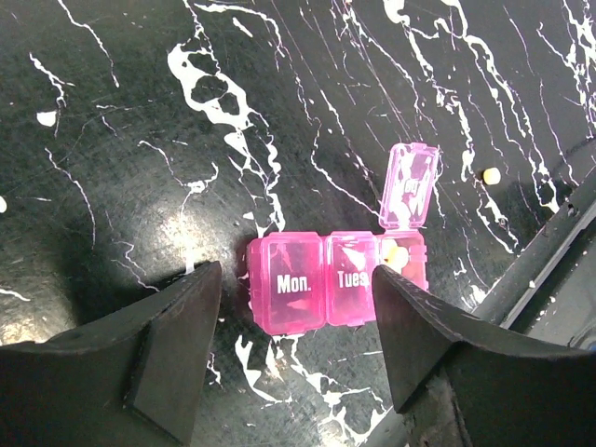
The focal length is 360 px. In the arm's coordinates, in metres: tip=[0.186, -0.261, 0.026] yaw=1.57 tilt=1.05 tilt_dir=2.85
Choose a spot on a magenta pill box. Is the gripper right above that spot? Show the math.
Magenta pill box: at (309, 278)
Where the gripper would land: (294, 274)
Offset right in the picture: about 0.004 m
Offset up in the picture: about -0.002 m
Picture right, in the arm's axes = (cos(yaw), sin(yaw)) = (cos(1.57), sin(1.57)) = (0.001, 1.000)
Picture up, in the arm's axes = (-sin(yaw), cos(yaw)) = (-1.000, 0.001)
Move = offset right * picture right + offset up * picture up = 0.004 * (0.001, 1.000) + (-0.002) * (-1.000, 0.001) = (0.002, 0.004) m
Target = tip + move = (0.186, -0.261) + (0.002, 0.004) = (0.188, -0.257) m
Distance to move = sqrt(0.002^2 + 0.004^2) = 0.004 m
Lined up (within 0.02 m)? 0.004 < 0.02, so yes
